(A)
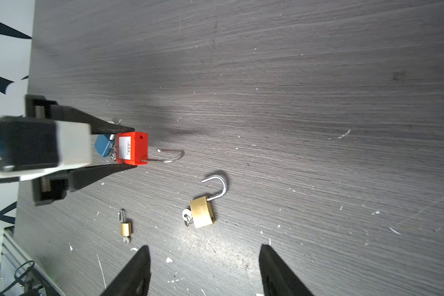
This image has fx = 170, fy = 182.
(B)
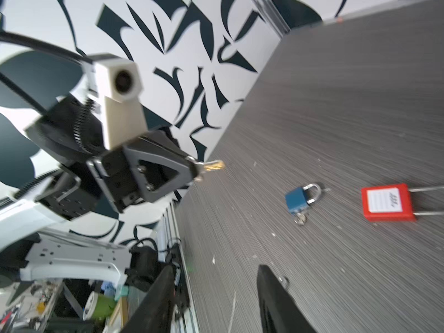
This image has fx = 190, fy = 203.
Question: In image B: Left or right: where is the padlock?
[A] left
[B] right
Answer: [B]

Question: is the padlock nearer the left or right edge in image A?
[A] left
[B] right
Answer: [A]

